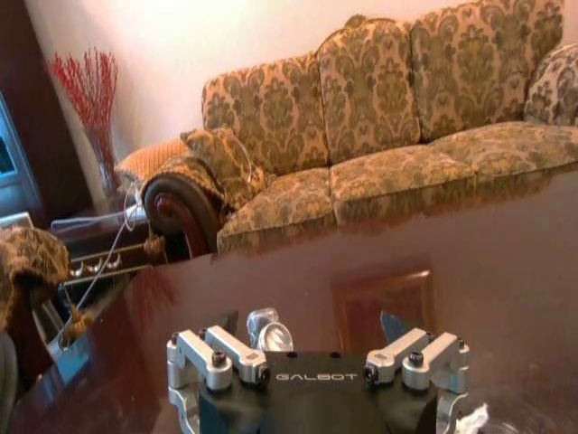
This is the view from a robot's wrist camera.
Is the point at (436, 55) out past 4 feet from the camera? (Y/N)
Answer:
Y.
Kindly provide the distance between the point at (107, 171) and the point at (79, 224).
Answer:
1.6 feet.
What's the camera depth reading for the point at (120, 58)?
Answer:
6.7 feet.
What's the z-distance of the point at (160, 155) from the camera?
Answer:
5.7 feet.
